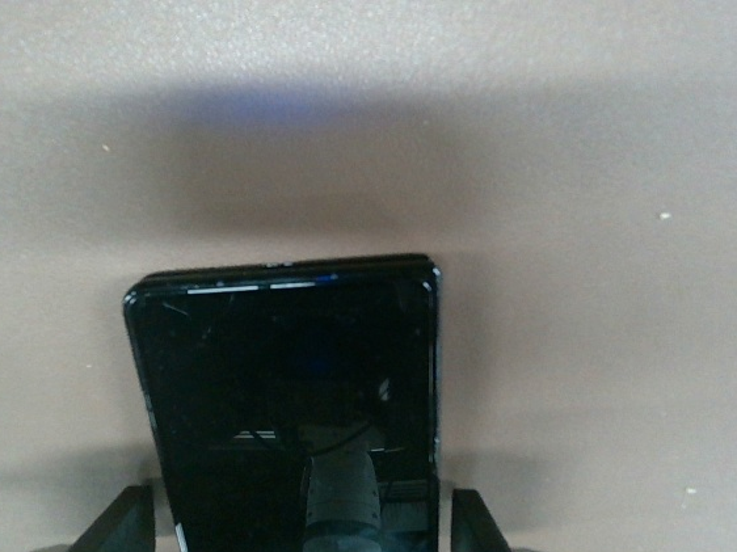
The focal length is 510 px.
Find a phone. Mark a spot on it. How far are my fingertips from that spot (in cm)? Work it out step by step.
Where the fingertips would meet: at (308, 501), depth ~ 16.4 cm
Phone: at (290, 374), depth ~ 12.1 cm
Ahead = object depth - fingertip depth = 12.1 - 16.4 = -4.3 cm
Right of the fingertips ~ -0.1 cm
Down from the fingertips ~ -4.6 cm
Distance = sqrt(ahead**2 + right**2 + down**2) = sqrt((-4.3)**2 + (-0.1)**2 + (-4.6)**2) = 6.3 cm
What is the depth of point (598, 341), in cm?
12.9
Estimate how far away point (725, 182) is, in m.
0.114
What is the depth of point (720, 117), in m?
0.108
